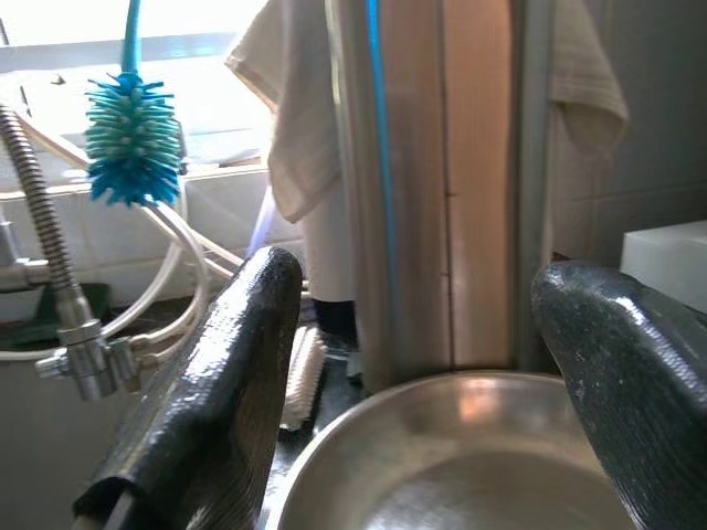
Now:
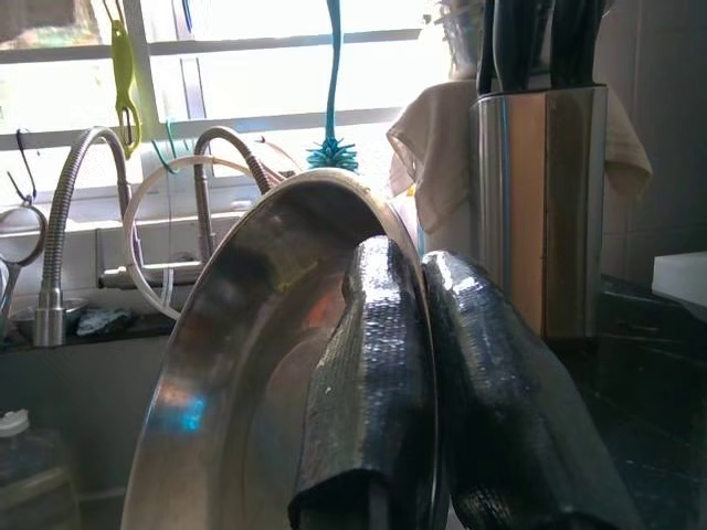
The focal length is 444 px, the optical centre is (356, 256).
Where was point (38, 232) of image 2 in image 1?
out of view
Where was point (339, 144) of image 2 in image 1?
[141, 82]
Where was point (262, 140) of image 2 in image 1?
[59, 82]
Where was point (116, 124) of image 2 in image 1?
out of view
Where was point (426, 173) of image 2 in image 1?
[281, 127]
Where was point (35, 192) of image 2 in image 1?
out of view
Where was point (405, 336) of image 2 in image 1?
on the gripper
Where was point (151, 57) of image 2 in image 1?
out of view
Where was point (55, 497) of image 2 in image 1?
out of view
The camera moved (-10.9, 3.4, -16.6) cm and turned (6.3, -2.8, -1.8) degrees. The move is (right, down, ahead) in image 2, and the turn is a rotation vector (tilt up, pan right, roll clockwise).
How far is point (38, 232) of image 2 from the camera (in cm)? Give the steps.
In image 1: out of view, so can't triangulate
Estimated depth ≈ 57.4 cm
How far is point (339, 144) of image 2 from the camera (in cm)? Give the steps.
In image 1: (141, 82)
Lens distortion: small
Without the rotation = (141, 82) rotated by (-6.3, 2.8, 1.8) degrees = (179, 133)
Disparity in x = 179 − 339 = -160 px
Pixels from centre = 179 − 356 = -177 px
Depth = (focal length × move right − pixels from centre × move ahead) / disparity = (444 × (-10.9) − (-177) × (-16.6)) / (-160) = (-4839.6 − 2938.2) / (-160) = -7777.8 / (-160) = 48.6 cm
